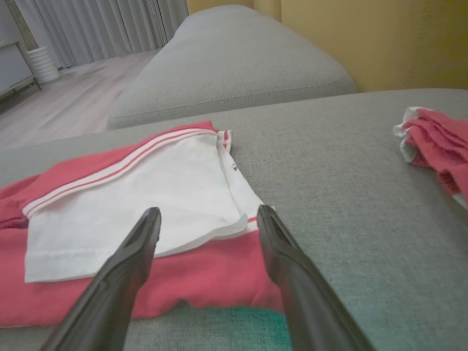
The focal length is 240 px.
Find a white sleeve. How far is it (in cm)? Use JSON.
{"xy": [127, 200], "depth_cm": 17.8}
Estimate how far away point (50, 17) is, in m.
2.941
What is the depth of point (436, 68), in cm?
38.6
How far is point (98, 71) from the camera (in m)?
2.704
